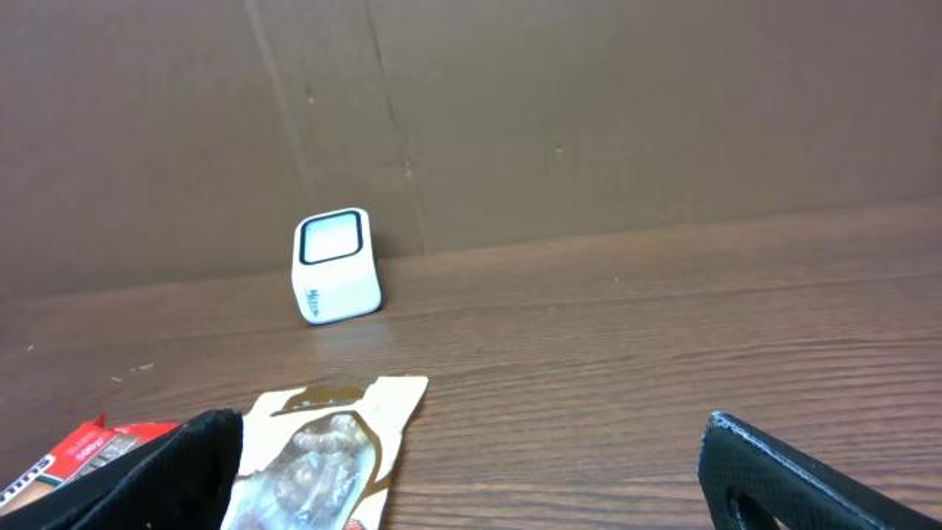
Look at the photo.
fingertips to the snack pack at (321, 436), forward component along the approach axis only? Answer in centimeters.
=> ~18.1 cm
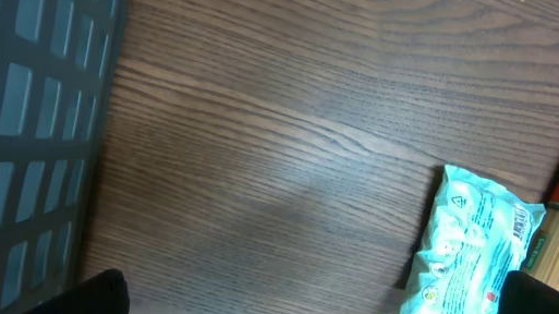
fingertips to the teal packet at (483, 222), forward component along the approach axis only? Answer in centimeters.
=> ~13.6 cm
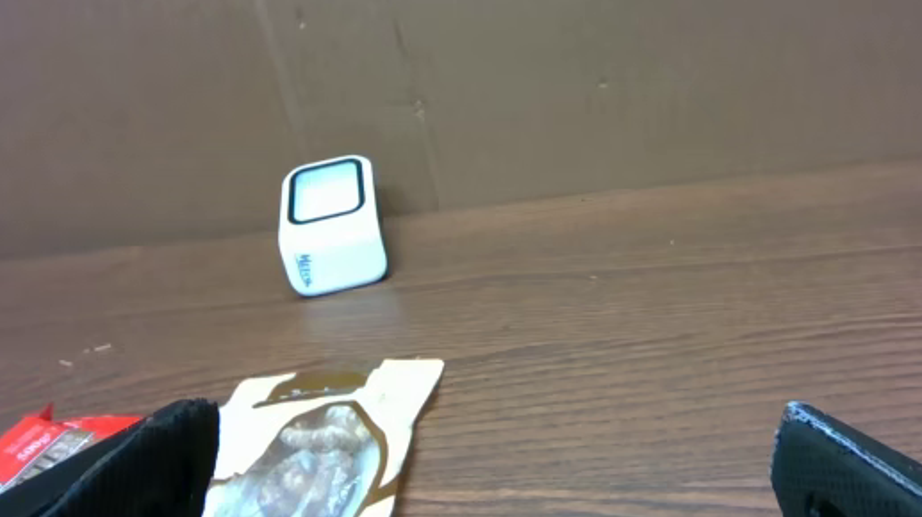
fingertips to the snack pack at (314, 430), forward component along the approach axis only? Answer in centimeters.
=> ~18.3 cm
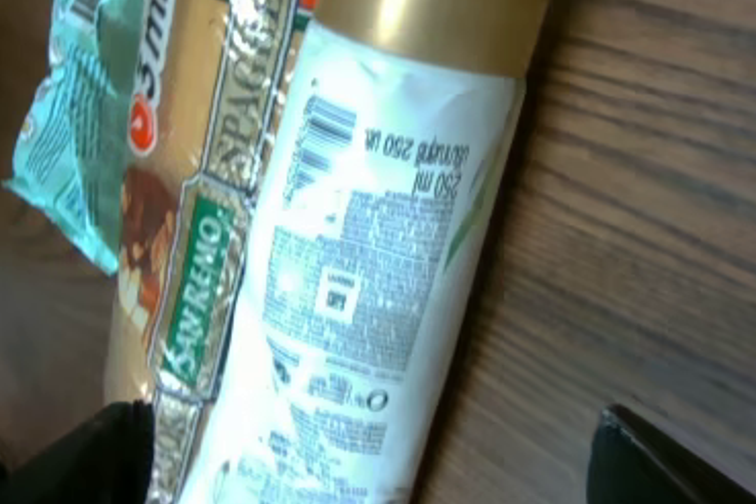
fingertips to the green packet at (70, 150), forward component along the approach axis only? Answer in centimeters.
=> ~16.8 cm
